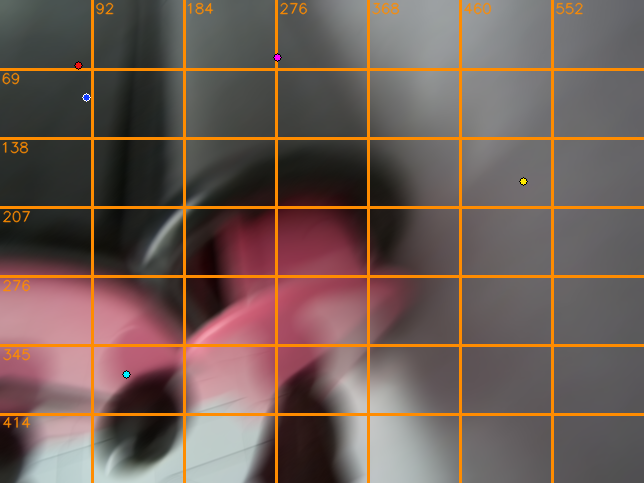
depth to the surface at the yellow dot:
4.4 centimeters
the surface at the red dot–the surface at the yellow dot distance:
9.7 centimeters
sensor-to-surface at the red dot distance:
6.1 centimeters
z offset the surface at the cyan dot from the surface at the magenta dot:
2.9 centimeters
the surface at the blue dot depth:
5.7 centimeters
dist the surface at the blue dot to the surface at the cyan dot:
8.6 centimeters
